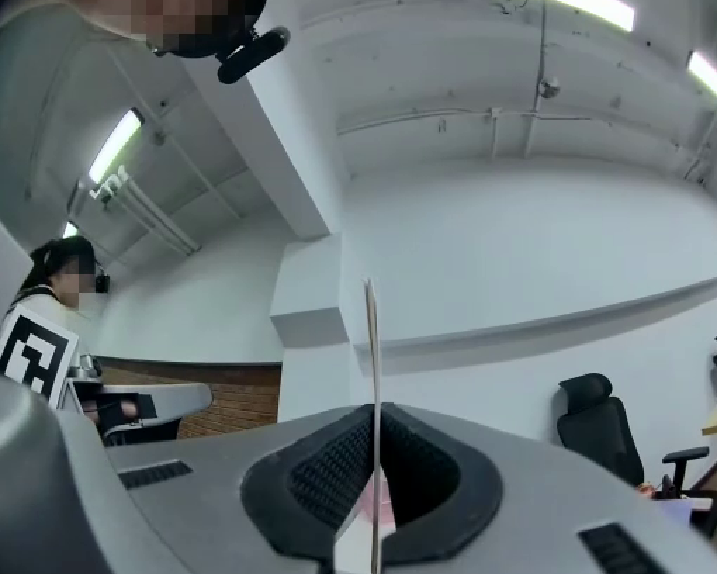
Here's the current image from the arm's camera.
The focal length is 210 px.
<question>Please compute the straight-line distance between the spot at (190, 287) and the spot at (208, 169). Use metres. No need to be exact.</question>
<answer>1.3 m</answer>
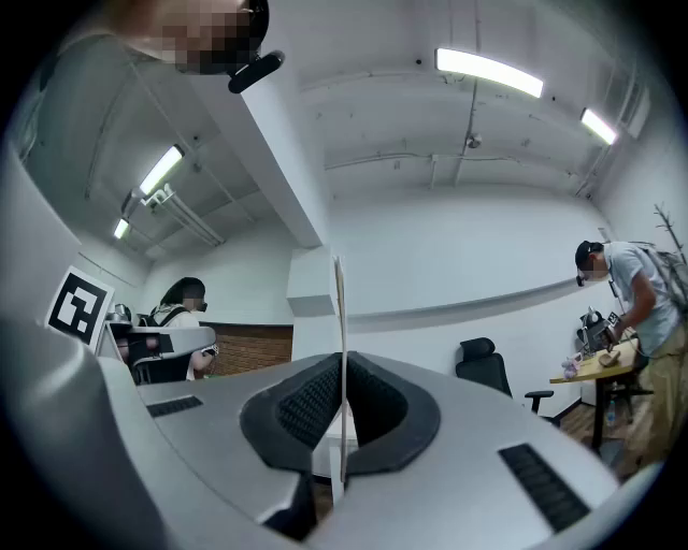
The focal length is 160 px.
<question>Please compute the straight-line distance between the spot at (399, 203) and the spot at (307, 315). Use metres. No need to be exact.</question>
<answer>1.7 m</answer>
